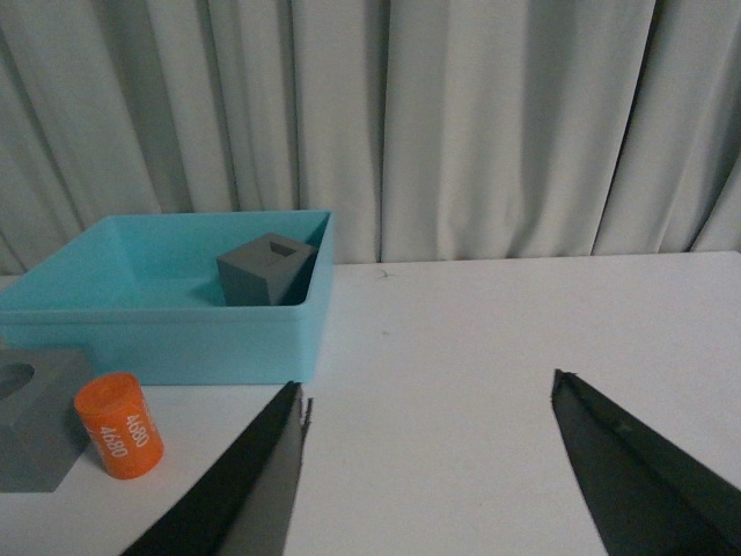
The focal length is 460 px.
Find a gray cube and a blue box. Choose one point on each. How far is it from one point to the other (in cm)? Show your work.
Gray cube: at (44, 437), depth ~ 37.4 cm
Blue box: at (130, 294), depth ~ 65.3 cm
Difference across the image ~ 13.4 cm
Depth difference = 65.3 - 37.4 = 27.9 cm
Total distance = sqrt(difference across the image**2 + depth difference**2) = sqrt(13.4**2 + 27.9**2) = 31.0 cm
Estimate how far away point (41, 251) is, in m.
0.699
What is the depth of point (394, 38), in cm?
52.2
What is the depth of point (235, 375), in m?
0.476
